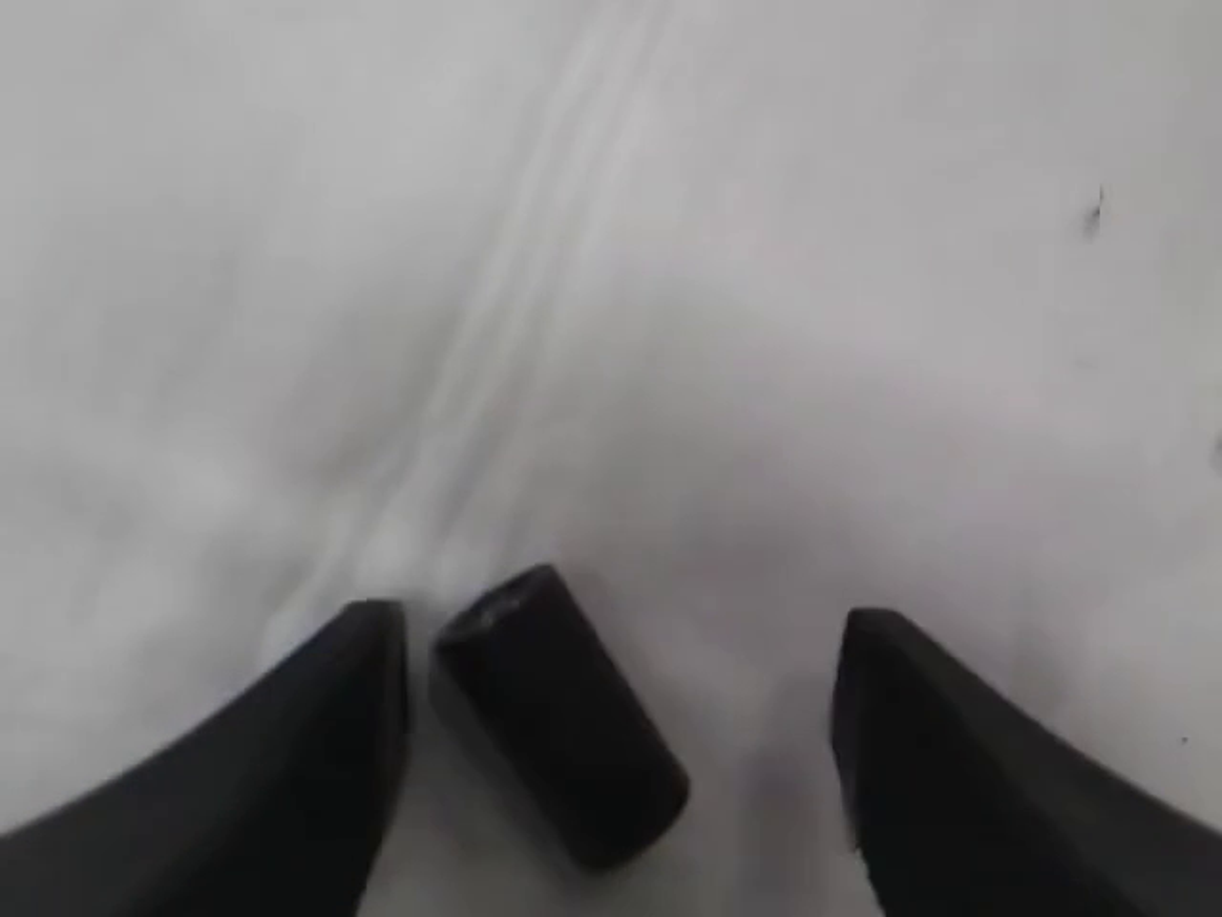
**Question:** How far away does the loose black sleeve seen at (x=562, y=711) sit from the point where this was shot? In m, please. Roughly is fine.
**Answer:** 0.11 m.

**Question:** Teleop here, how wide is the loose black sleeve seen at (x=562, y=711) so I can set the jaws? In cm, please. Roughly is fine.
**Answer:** 2 cm.

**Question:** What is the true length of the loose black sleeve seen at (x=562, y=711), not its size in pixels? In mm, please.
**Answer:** 36 mm.

